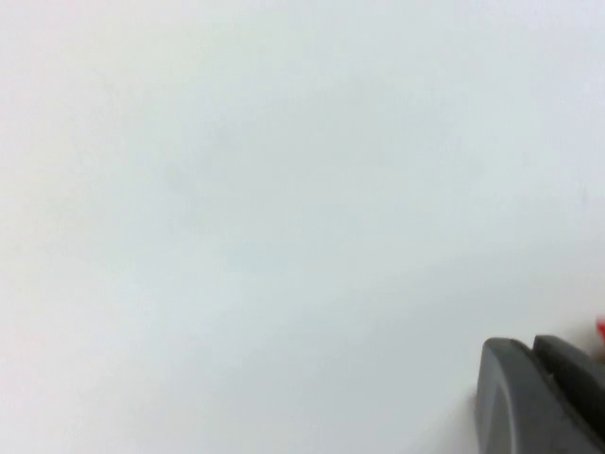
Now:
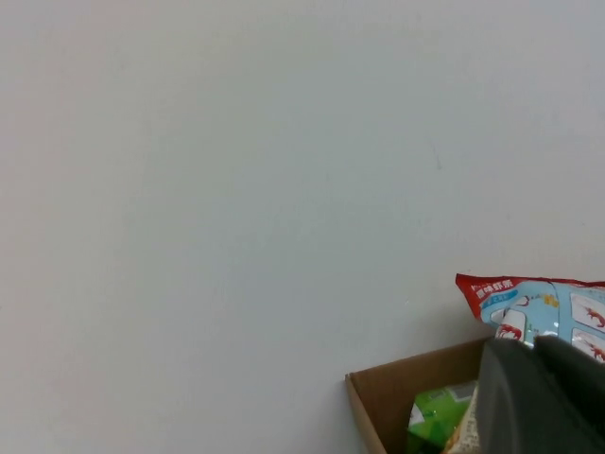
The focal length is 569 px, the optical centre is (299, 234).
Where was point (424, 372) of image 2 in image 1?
hidden
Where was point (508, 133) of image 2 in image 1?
out of view
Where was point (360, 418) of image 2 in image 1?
out of view
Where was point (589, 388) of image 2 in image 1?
on the gripper
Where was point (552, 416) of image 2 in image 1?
on the gripper
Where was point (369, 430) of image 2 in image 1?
out of view
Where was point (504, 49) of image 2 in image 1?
out of view
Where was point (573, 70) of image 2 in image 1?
out of view
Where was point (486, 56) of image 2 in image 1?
out of view
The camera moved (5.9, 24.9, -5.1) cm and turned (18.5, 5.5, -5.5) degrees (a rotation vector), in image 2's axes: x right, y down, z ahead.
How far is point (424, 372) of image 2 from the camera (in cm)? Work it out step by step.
Same point in image 1: hidden, so can't triangulate
Depth: about 60.9 cm
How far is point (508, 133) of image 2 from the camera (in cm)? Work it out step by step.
Same point in image 1: out of view, so can't triangulate
Depth: about 57.4 cm
